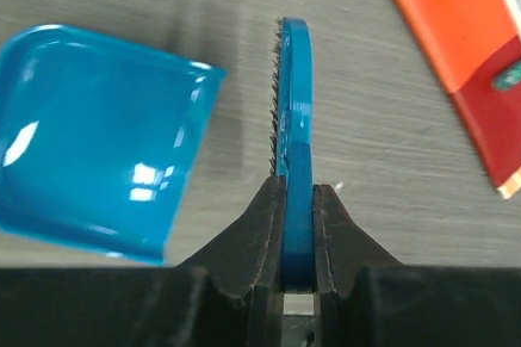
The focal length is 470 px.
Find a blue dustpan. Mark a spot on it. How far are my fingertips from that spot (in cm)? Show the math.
Where the fingertips would meet: pixel (299, 194), depth ≈ 14.9 cm
Blue dustpan: pixel (92, 138), depth ≈ 26.7 cm
Forward = object depth − fingertip depth = 26.7 − 14.9 = 11.8 cm
Right of the fingertips ≈ -12.1 cm
Down from the fingertips ≈ -1.7 cm
Distance = √(forward² + right² + down²) = √(11.8² + (-12.1)² + (-1.7)²) = 17.0 cm
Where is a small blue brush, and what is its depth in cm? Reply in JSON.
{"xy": [295, 109], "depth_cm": 16.2}
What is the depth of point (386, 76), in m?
0.327
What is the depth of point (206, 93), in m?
0.282
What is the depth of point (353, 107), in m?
0.323
